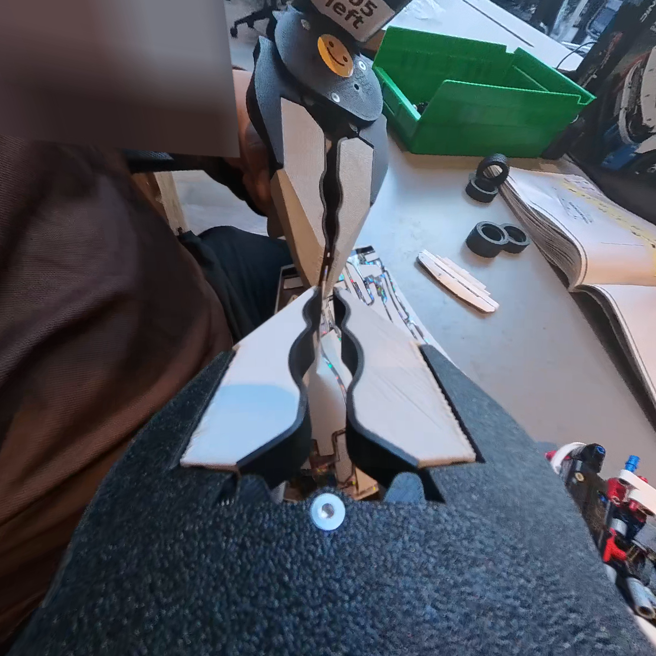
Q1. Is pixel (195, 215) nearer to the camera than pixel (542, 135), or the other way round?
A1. Pixel (542, 135), it seems.

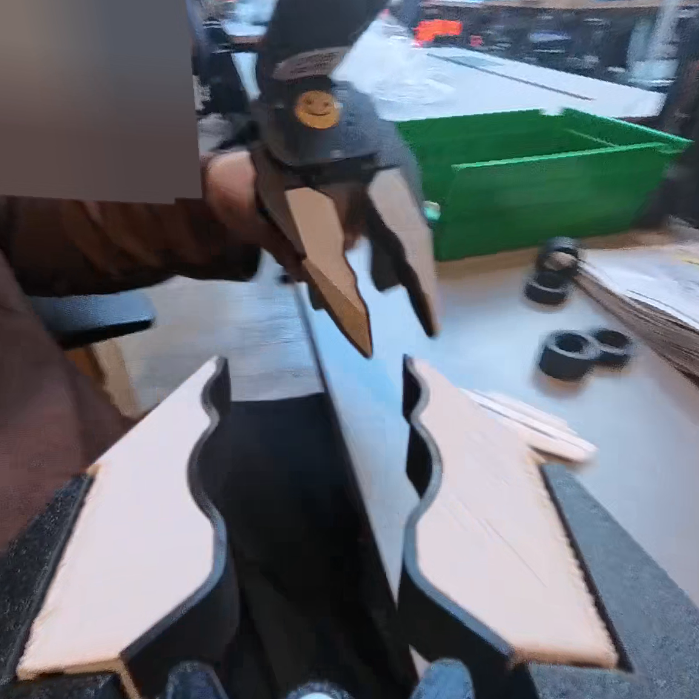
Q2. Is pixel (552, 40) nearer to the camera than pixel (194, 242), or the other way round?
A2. Pixel (194, 242), it seems.

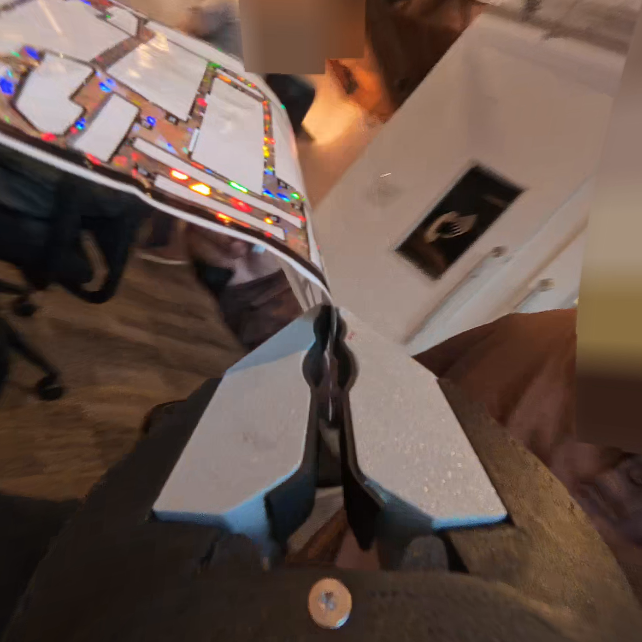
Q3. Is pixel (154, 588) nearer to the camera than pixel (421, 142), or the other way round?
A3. Pixel (154, 588), it seems.

